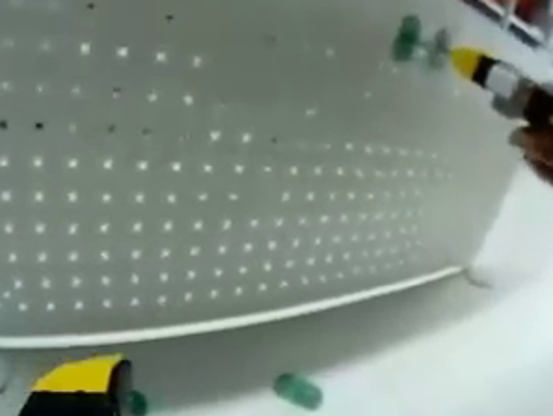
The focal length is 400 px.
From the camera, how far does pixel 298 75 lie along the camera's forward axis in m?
0.291

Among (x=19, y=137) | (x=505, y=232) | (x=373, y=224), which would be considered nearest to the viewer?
(x=19, y=137)

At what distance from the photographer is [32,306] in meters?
0.283

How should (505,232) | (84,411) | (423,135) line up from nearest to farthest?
1. (84,411)
2. (423,135)
3. (505,232)

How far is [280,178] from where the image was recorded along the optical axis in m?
0.335

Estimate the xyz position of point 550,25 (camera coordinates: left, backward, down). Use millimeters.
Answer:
(-3196, -3504, -2160)

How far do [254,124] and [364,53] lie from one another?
11.0 cm

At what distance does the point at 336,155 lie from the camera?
0.351 m

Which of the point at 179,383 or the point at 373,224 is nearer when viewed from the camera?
the point at 179,383

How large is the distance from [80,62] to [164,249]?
0.531 feet

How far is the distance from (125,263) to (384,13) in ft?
0.973

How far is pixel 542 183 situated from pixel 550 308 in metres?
1.148

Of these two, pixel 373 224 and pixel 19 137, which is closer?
pixel 19 137

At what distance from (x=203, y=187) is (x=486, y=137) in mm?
369

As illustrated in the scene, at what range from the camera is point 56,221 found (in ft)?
0.855

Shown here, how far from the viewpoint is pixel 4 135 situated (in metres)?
0.212

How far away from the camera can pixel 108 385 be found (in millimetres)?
90

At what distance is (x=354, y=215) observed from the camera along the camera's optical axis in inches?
16.01

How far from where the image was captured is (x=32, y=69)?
7.94 inches

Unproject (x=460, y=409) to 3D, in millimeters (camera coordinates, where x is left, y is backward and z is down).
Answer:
(-183, -346, 218)

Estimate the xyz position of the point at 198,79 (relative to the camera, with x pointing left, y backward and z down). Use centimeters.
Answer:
(5.6, -25.8, -8.6)

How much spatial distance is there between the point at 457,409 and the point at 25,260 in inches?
16.59

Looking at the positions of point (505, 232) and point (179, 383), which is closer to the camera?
point (179, 383)
